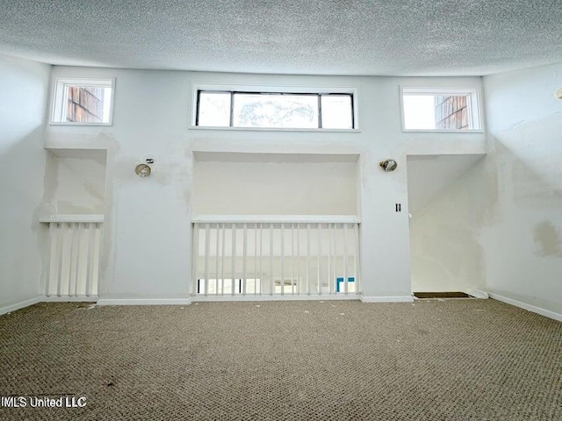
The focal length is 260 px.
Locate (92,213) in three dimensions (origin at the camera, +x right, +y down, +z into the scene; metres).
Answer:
(-2.41, 0.04, 3.35)

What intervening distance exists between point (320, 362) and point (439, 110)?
3.30m

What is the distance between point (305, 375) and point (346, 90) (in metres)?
2.94

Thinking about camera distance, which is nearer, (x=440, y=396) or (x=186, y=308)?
(x=440, y=396)

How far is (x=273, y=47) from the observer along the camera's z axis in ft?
7.66

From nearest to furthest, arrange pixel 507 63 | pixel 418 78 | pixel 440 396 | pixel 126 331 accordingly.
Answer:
pixel 440 396 → pixel 126 331 → pixel 507 63 → pixel 418 78

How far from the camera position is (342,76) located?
305cm

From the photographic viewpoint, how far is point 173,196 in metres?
2.85

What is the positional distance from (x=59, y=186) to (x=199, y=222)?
171cm

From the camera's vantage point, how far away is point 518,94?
8.87 feet

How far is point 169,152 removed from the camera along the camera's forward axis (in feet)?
9.49

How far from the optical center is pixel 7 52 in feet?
7.91

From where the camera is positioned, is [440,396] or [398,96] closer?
[440,396]

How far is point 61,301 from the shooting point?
9.27ft

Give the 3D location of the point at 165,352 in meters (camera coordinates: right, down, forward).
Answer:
(-0.72, 0.88, 1.62)

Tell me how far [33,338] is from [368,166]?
129 inches

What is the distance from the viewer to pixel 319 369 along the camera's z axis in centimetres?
141

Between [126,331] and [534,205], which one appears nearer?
[126,331]

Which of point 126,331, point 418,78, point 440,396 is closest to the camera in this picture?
point 440,396

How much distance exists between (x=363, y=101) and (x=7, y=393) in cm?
356

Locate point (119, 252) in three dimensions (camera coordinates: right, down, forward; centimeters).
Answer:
(-170, 44, 276)

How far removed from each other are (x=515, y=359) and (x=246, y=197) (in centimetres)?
296

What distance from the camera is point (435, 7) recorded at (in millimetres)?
1752
